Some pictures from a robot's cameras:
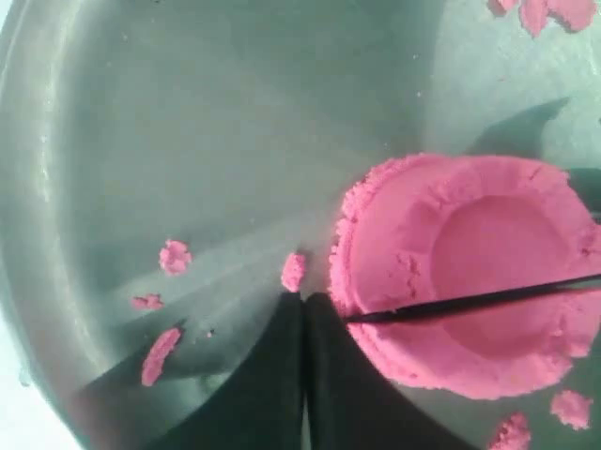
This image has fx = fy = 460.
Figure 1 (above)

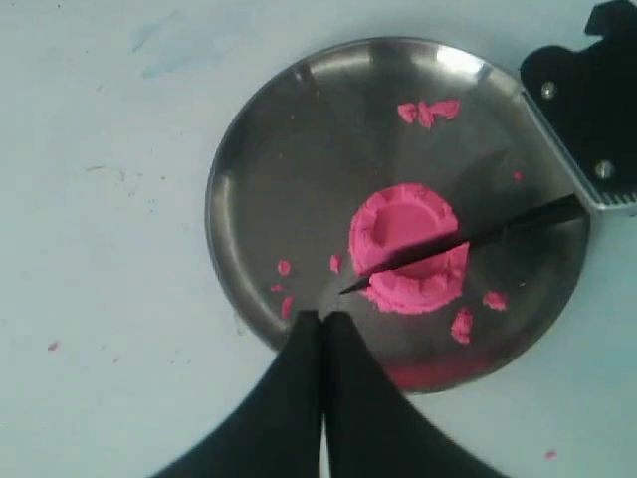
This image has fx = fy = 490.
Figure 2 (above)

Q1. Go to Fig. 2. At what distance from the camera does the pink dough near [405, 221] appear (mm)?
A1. Approximately 311mm.

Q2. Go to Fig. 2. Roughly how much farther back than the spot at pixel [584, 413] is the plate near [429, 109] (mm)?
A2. Approximately 76mm.

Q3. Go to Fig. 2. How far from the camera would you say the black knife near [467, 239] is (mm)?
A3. Approximately 334mm.

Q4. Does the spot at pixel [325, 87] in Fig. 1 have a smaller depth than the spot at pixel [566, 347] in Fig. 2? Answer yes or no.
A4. Yes.

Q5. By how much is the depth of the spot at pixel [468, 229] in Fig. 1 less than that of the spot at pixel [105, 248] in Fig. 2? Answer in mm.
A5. 254mm.

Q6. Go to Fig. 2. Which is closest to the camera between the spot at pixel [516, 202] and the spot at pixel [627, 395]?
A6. The spot at pixel [627, 395].

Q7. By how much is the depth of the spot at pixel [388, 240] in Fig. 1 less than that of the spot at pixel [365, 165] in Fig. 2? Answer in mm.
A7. 245mm.

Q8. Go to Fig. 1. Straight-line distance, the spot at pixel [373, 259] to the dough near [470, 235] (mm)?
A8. Approximately 25mm.

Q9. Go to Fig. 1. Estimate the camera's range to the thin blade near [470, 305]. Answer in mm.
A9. Approximately 117mm.

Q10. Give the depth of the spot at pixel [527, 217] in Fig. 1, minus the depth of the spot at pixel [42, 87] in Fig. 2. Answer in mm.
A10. -302mm.

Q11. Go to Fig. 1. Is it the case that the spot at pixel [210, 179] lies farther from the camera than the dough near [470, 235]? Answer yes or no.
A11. Yes.

